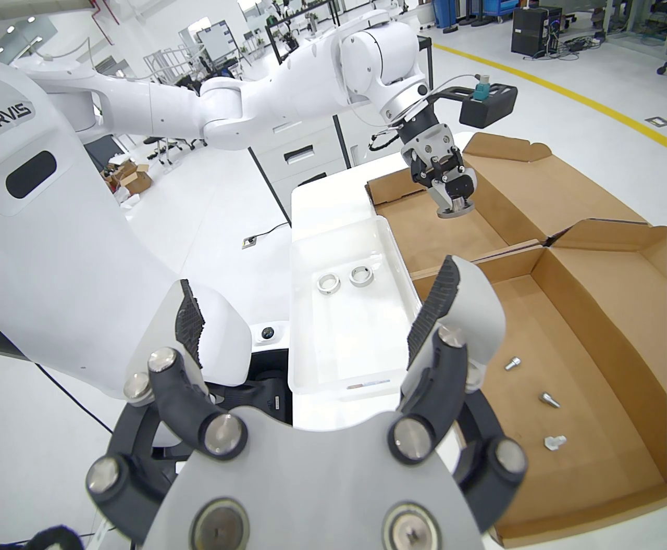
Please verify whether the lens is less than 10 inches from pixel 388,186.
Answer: No
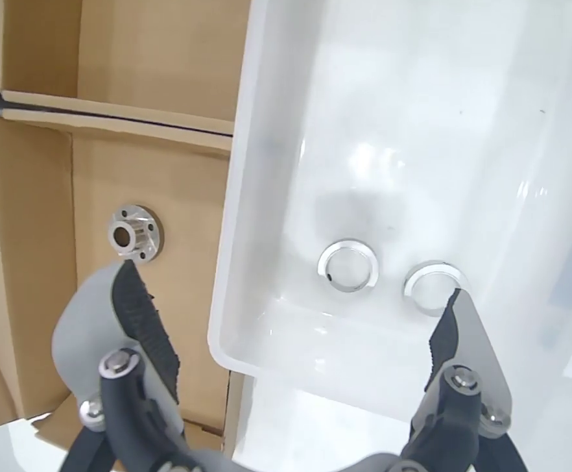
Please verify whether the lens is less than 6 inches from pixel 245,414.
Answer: No
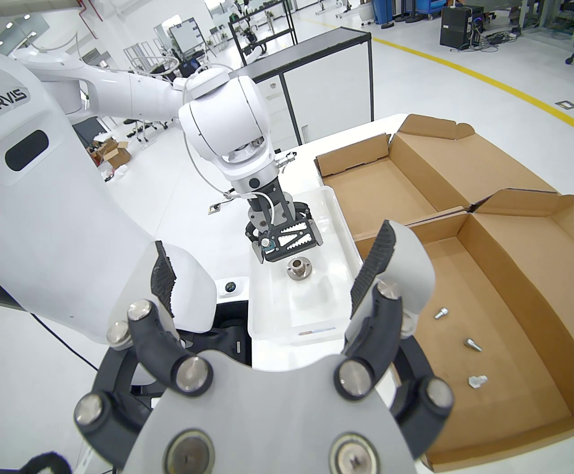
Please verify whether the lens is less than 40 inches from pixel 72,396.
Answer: No
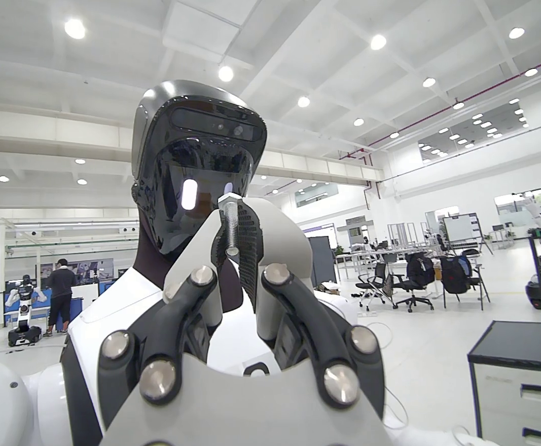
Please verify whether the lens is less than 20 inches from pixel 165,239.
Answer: Yes
